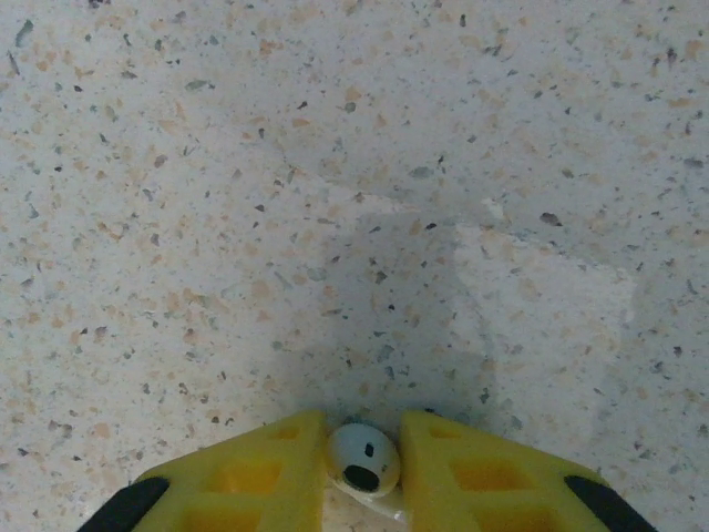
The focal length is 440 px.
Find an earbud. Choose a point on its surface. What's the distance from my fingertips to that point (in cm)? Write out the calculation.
Where the fingertips would meet: at (362, 431), depth ≈ 9.3 cm
Earbud: at (362, 462), depth ≈ 8.5 cm
Forward = object depth - fingertip depth = 8.5 - 9.3 = -0.8 cm
Right of the fingertips ≈ 0.0 cm
Down from the fingertips ≈ 0.3 cm
Total distance = √(forward² + right² + down²) = √((-0.8)² + 0.0² + 0.3²) = 0.9 cm
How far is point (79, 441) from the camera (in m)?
0.100
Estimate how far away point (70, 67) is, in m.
0.097
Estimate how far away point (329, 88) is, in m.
0.093
